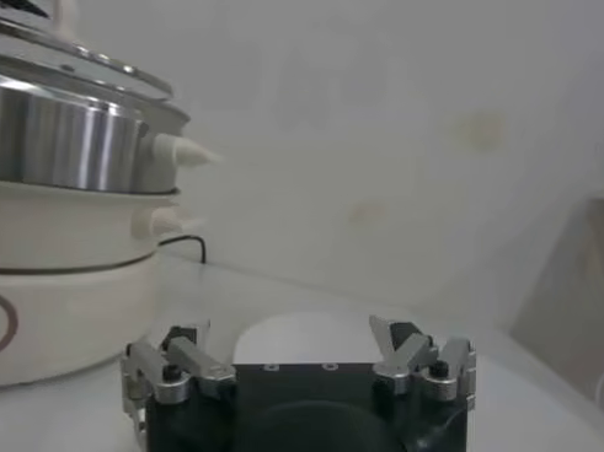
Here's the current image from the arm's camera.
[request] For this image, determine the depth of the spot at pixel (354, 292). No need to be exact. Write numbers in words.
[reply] Seventy-two centimetres
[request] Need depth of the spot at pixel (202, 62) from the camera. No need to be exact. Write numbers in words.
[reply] Seventy centimetres
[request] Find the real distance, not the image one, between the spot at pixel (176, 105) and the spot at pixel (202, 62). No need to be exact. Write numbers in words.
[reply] Nine centimetres
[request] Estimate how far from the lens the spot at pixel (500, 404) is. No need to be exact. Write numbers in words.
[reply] Forty-one centimetres
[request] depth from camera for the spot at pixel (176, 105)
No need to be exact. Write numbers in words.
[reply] Seventy centimetres
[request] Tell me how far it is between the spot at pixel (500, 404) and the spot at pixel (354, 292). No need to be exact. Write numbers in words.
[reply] Thirty-three centimetres
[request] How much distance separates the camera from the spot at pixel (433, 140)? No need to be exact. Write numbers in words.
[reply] Sixty-nine centimetres
